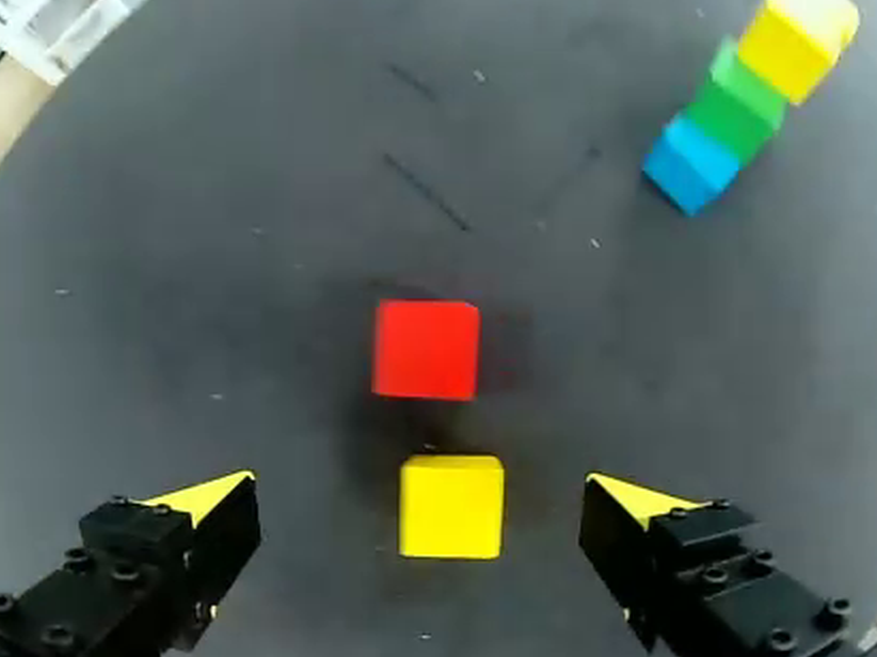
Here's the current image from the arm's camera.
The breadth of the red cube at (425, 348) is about 3 cm.
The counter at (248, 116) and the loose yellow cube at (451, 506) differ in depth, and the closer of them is the loose yellow cube.
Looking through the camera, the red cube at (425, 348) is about 14 cm away.
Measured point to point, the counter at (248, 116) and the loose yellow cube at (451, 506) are 20 cm apart.
